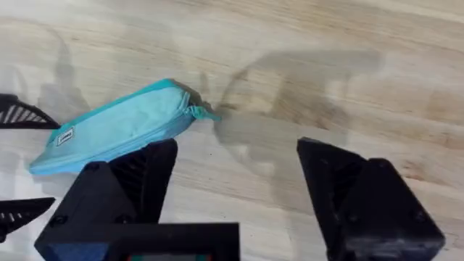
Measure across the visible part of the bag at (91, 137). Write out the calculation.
True size ≈ 22.9 cm
Edges: (35, 159), (189, 100)
Apparent size = sqrt((189 - 35)^2 + (159 - 100)^2) = 165 px
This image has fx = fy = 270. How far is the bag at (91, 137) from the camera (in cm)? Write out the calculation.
Depth = focal length * true size / apparent size = 270 * 22.9 / 165 = 37.5 cm
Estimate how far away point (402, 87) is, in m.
0.38
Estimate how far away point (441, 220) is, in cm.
40.1
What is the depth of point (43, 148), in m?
0.43
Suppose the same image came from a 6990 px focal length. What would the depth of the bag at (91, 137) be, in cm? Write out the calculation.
Depth = focal length * true size / apparent size = 6990 * 22.9 / 165 = 970.1 cm
